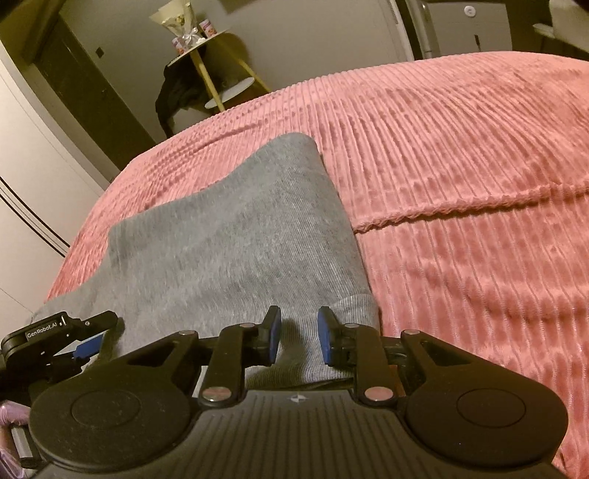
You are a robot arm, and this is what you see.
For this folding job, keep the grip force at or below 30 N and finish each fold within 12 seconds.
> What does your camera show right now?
A piece of grey fabric lies on a ribbed pinkish-red cover in front of my black gripper, with another gripper at the left edge and a small table in the background.
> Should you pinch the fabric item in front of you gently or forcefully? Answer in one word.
Gently
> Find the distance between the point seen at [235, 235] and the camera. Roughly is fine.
217 mm.
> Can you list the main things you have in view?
Grey cloth, pinkish-red bedspread, small table, grippers
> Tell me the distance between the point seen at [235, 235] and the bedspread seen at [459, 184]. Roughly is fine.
191 mm.
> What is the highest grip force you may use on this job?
30 N
